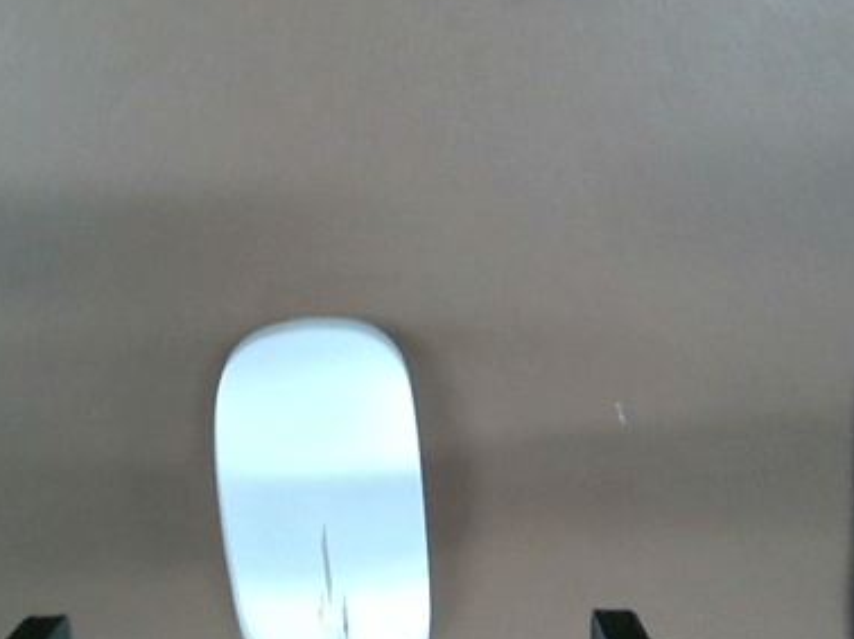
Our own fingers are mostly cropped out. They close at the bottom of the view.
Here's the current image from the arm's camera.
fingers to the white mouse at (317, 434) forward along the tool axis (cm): 9.3
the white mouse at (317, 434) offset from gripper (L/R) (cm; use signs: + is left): +1.1
